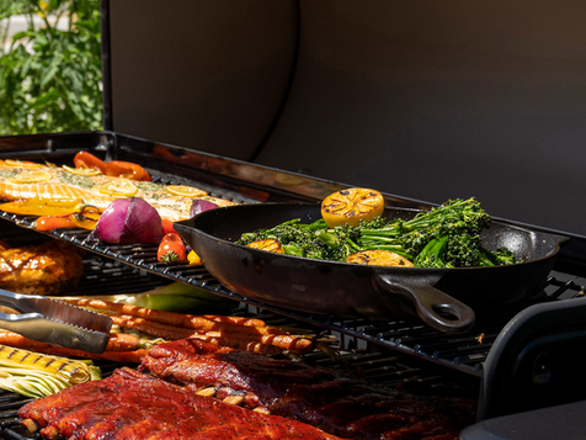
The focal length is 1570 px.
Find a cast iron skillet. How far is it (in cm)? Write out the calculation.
Location: (366, 281)
Endpoints: (181, 237), (543, 285)
Apparent span = √((543 − 181)² + (285 − 237)²) = 365 px
Physical span ≈ 28.3 cm
Distance = focal length × physical span ÷ apparent span = 1570 × 28.3 ÷ 365 = 121.7 cm
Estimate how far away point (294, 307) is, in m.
1.246
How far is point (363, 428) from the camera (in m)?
1.332
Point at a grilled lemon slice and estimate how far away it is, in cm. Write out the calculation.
Location: (379, 259)
Endpoints: (349, 256), (413, 263)
Apparent span = √((413 − 349)² + (263 − 256)²) = 64 px
Physical span ≈ 5.2 cm
Distance = focal length × physical span ÷ apparent span = 1570 × 5.2 ÷ 64 = 127.6 cm
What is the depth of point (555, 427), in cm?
100.5
